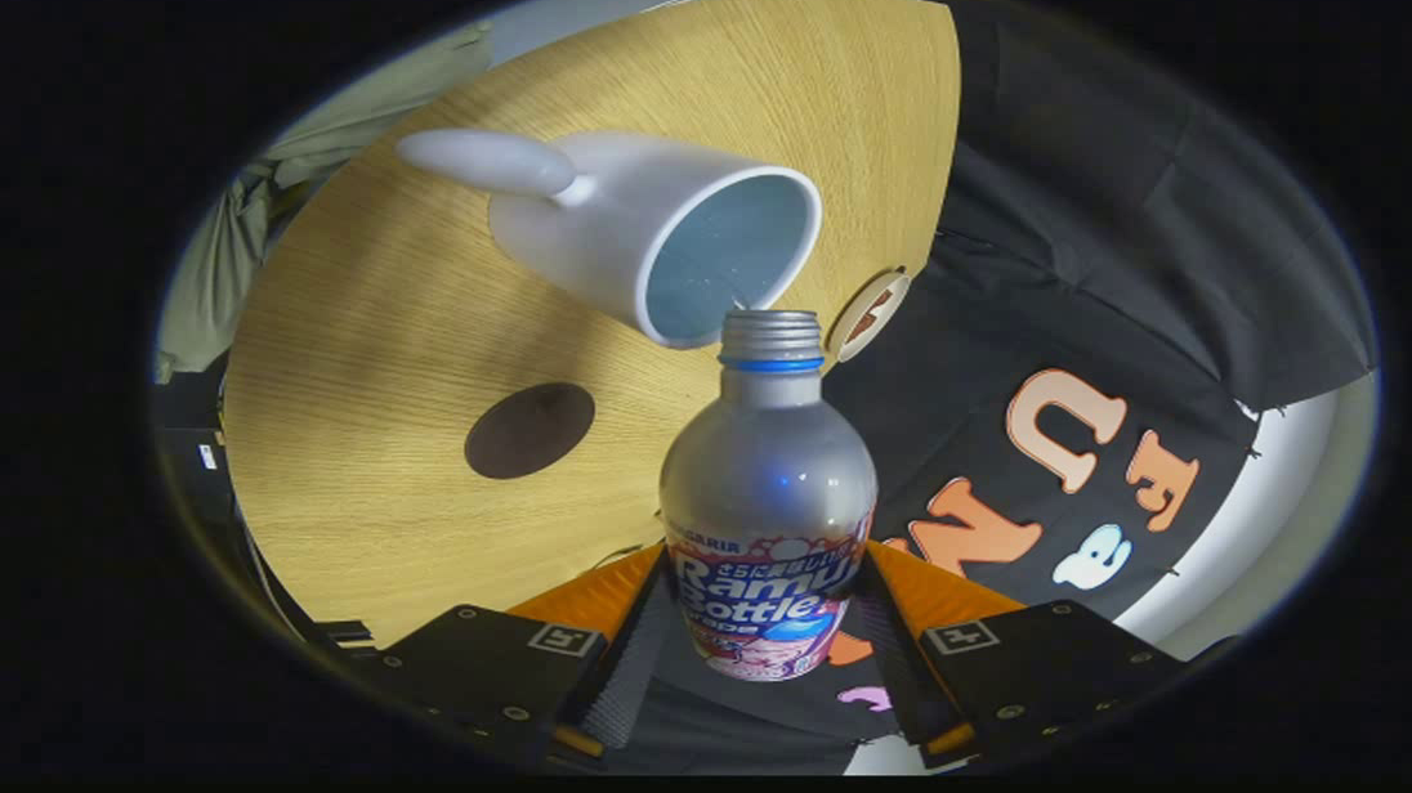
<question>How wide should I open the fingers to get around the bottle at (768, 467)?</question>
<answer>6.0 centimeters.</answer>
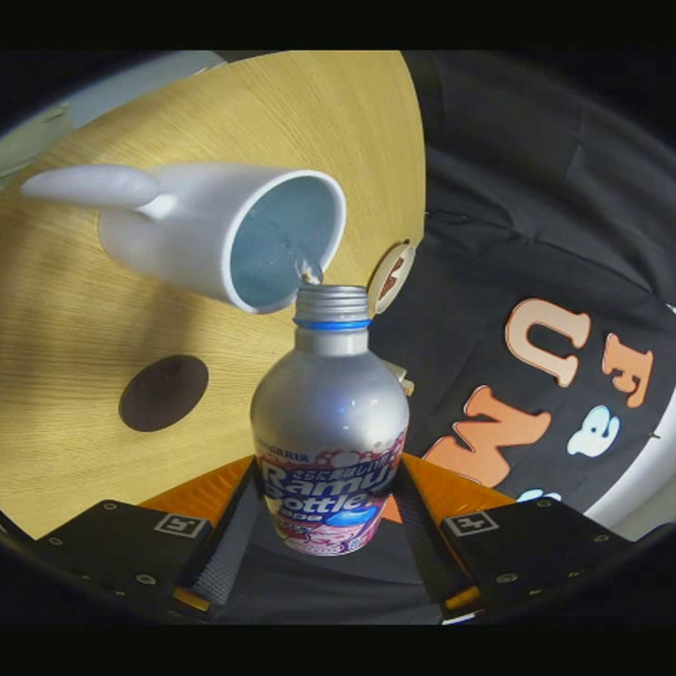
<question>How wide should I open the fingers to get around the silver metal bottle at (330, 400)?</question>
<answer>5.9 centimeters.</answer>
